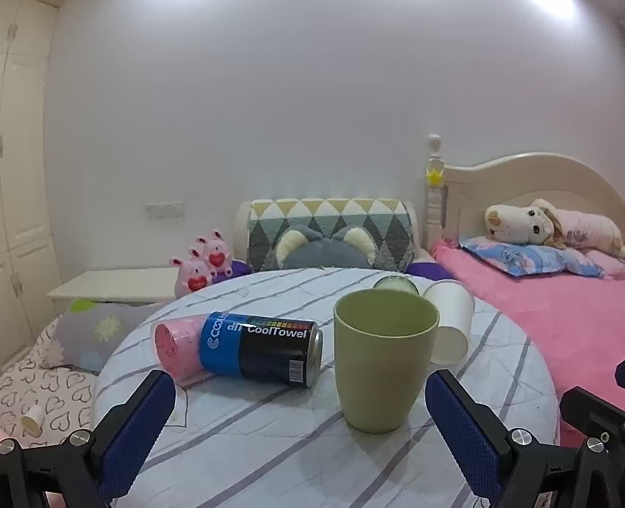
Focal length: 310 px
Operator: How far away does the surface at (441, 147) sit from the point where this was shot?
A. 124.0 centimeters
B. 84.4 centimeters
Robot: A.
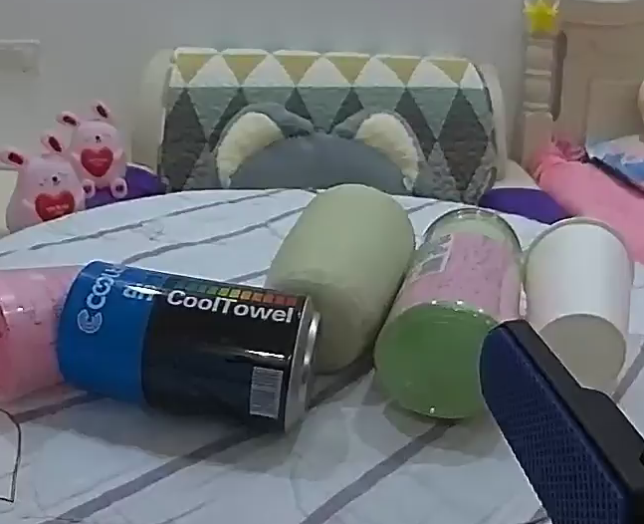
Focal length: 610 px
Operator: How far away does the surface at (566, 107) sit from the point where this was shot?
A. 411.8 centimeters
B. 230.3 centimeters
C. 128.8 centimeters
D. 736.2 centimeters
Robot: C.
